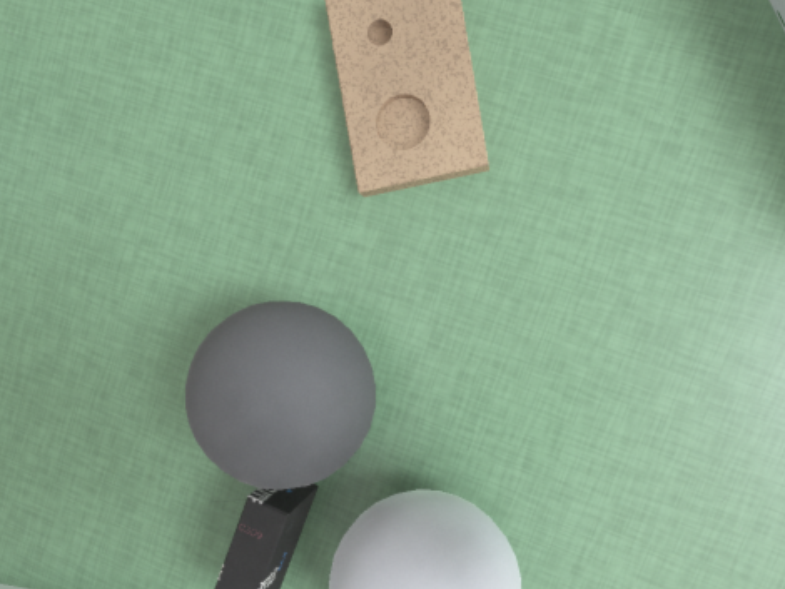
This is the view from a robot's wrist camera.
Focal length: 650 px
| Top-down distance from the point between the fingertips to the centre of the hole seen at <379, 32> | 7.2 in |
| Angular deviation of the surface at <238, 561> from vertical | 90 deg |
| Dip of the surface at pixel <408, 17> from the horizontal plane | 0 deg |
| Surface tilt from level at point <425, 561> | 37 deg |
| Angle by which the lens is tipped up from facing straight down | 10 deg |
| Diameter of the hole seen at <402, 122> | 0.8 in |
